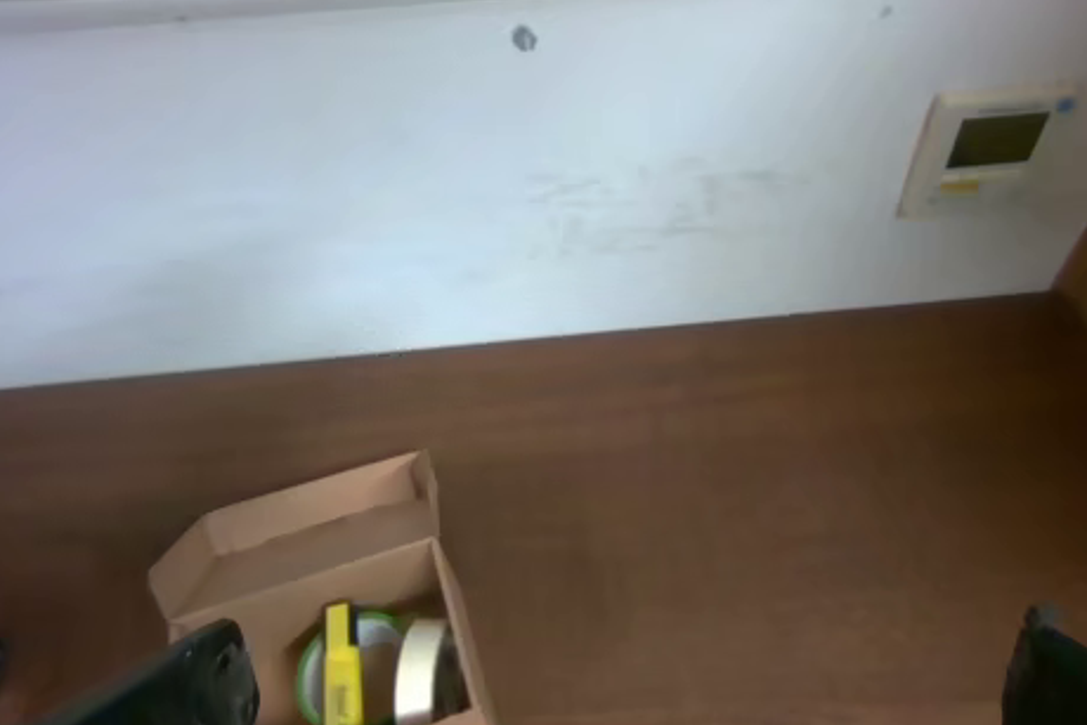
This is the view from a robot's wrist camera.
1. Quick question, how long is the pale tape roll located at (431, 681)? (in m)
0.067 meters end to end.
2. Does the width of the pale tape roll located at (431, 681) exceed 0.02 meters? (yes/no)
yes
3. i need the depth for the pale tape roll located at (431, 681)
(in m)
Maybe 0.523 meters.
